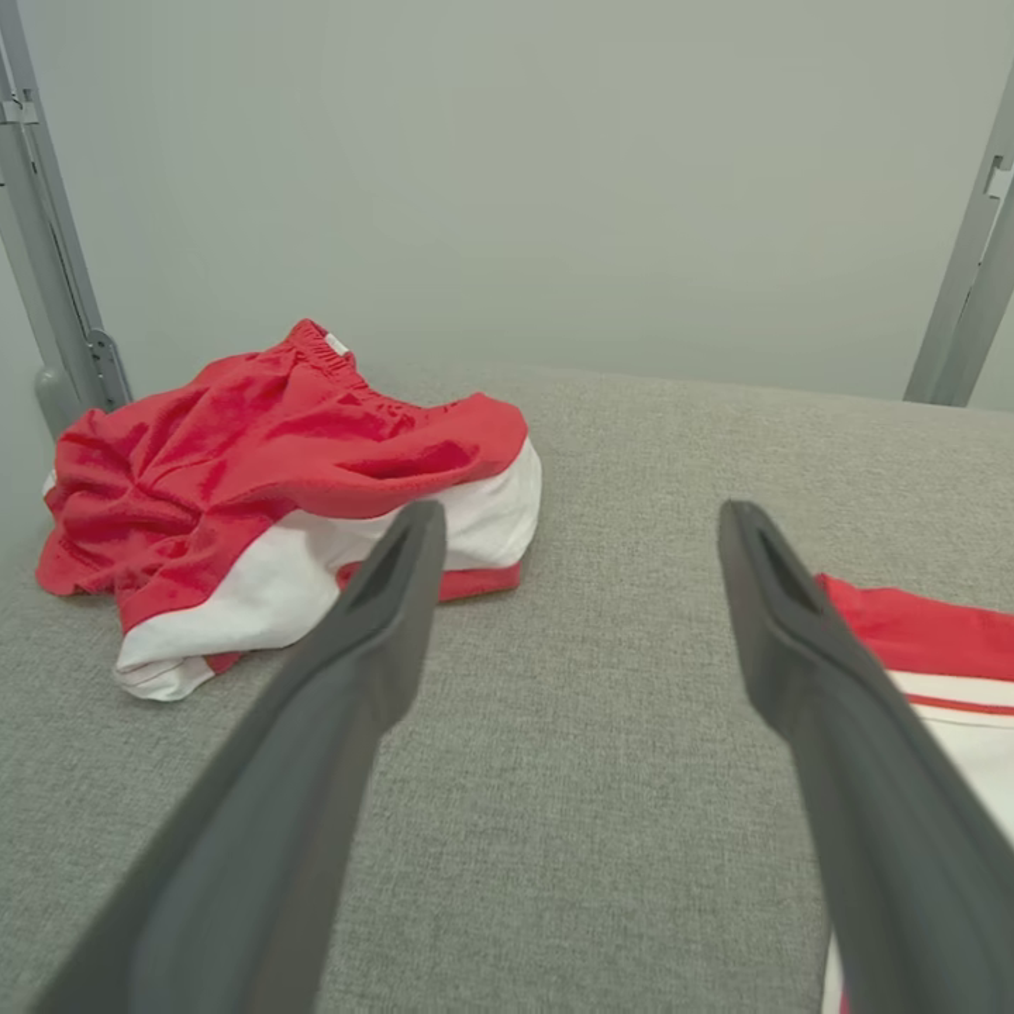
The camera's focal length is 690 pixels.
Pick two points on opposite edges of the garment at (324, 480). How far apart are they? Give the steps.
Physical size ≈ 22.1 cm
Endpoints: (39, 577), (521, 415)
Apparent size = √((521 - 39)² + (577 - 415)²) = 508 px
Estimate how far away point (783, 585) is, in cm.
8.9
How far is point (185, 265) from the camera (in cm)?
78.3
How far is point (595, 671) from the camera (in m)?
0.25
